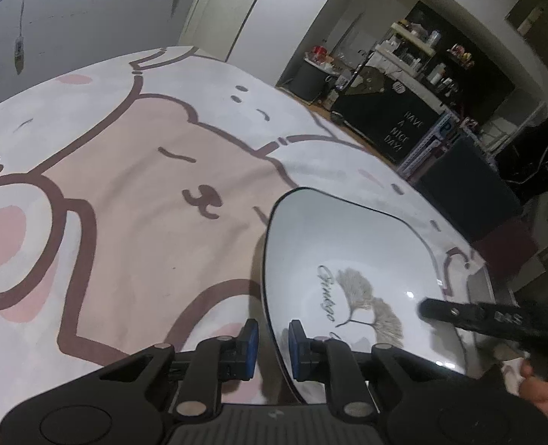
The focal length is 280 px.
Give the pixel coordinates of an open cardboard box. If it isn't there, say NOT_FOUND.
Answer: NOT_FOUND
What's the camera depth reading for the bear-print cloth at pixel (131, 219)? In centimetres, please. If it isn't there, say NOT_FOUND.
Answer: It's roughly 17.8 centimeters from the lens.
At what distance from the camera does the point at (424, 55) appear? In centimetres, please.
Answer: The depth is 143.0 centimeters.
Locate the white bowl with one point. If it isn't there, say NOT_FOUND.
Answer: (352, 272)
Please tell me the depth of the point at (273, 123) as seen from the camera. In centimetres, please.
Answer: Roughly 35.3 centimeters from the viewpoint.
